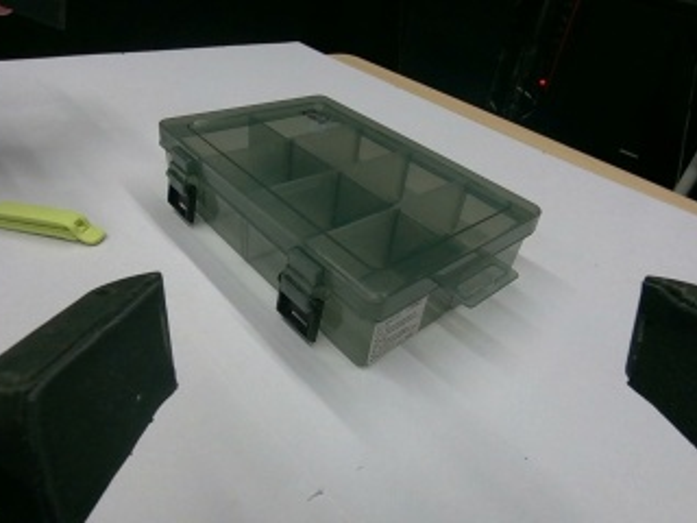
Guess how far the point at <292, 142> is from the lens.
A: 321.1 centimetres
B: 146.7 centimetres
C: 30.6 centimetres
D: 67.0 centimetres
C
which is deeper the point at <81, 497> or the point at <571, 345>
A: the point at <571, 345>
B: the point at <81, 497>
A
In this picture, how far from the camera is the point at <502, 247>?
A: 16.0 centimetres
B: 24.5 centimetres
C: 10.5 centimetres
B
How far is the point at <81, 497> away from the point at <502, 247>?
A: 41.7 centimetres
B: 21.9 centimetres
B
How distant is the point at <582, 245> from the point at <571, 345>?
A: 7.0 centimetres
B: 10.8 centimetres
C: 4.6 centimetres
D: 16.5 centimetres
B
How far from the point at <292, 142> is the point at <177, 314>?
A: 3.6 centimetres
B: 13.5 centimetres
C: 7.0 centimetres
B
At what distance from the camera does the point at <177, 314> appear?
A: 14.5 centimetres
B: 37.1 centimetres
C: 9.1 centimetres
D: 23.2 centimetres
D
